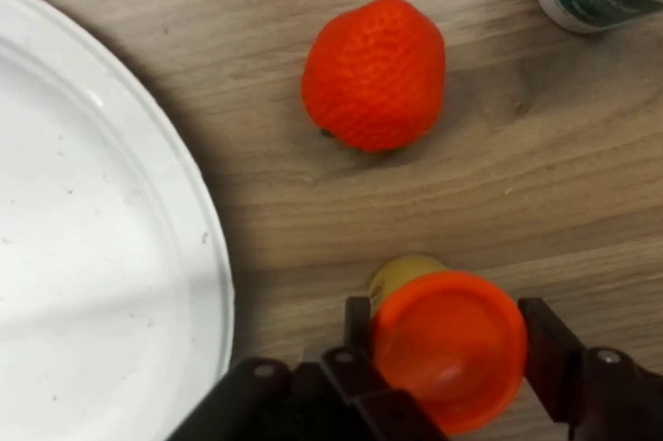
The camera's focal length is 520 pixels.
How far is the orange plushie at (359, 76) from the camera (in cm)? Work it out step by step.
True span ≈ 4.3 cm
Edges: (302, 76), (444, 76)
Span in the image = 444 - 302 = 142 px
Distance from the camera = focal length · true span / span in the image = 520 · 4.3 / 142 = 15.7 cm
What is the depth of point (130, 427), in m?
0.21
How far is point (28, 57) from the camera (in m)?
0.16
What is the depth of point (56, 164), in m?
0.19
